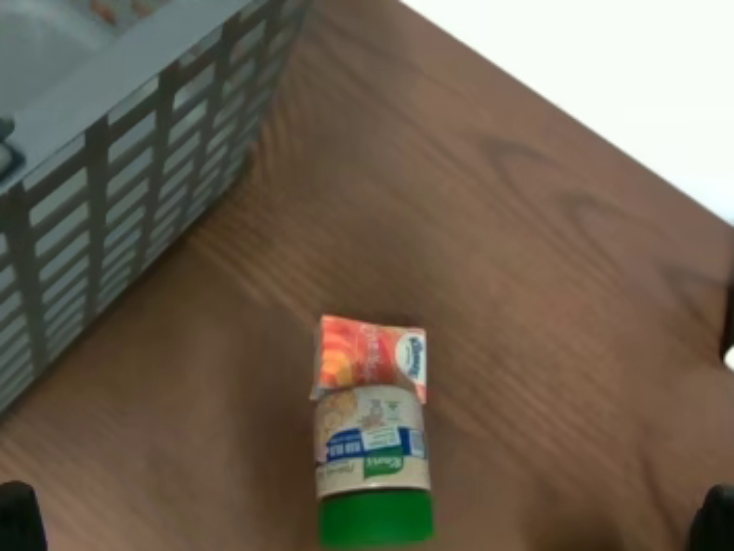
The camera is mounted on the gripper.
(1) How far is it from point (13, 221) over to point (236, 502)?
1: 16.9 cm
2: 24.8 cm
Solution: 2
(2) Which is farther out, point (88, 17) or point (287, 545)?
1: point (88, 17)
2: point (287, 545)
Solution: 1
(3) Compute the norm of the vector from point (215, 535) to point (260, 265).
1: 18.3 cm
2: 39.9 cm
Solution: 1
